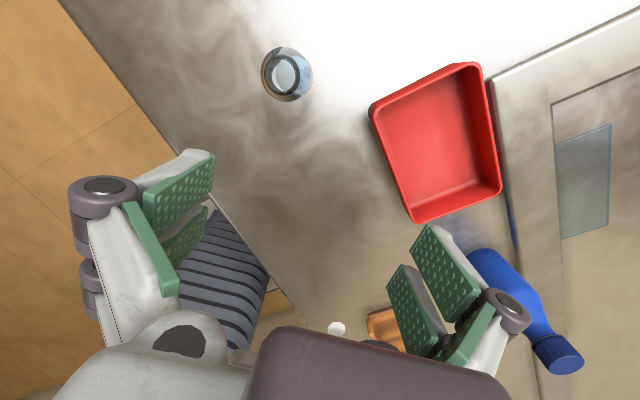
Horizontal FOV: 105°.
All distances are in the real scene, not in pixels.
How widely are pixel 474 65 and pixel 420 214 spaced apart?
14.3 cm

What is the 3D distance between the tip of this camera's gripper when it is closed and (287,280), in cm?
23.3

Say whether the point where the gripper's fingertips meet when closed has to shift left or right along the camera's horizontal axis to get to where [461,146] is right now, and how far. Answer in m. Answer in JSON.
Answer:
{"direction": "right", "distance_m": 0.149}

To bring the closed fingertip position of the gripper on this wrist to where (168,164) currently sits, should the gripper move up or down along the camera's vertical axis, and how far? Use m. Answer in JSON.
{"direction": "up", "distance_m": 0.030}

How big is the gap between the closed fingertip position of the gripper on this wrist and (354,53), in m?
0.172

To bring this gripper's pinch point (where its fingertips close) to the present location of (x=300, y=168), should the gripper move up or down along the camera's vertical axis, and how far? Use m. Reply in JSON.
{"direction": "up", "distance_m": 0.051}

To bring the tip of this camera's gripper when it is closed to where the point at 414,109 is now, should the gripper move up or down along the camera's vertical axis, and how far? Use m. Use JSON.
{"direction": "up", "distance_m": 0.103}

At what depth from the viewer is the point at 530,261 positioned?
0.304 m

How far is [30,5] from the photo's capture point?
0.940m

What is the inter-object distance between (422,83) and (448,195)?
129 mm

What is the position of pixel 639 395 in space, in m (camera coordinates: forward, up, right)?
(0.456, -0.365, 0.597)

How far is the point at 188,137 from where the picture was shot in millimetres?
255

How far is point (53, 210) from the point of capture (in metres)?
1.358

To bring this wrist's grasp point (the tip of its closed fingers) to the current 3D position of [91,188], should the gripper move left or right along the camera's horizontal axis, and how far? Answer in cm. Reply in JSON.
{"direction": "left", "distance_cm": 5.9}

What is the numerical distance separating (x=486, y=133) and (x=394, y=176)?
0.286ft

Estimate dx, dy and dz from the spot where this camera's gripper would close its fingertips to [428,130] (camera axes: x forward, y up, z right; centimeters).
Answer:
(10.9, 8.6, 11.2)

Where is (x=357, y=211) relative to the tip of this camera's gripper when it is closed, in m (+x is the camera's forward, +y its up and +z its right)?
(0.156, 0.003, 0.049)

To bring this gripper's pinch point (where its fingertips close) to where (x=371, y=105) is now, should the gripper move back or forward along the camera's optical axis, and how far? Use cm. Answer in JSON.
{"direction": "forward", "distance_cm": 9.3}

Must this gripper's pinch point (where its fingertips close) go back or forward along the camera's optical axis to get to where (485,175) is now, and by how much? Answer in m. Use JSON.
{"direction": "forward", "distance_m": 0.119}

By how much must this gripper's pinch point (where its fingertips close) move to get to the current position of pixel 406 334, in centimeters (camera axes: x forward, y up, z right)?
(-1.5, -5.0, 4.7)
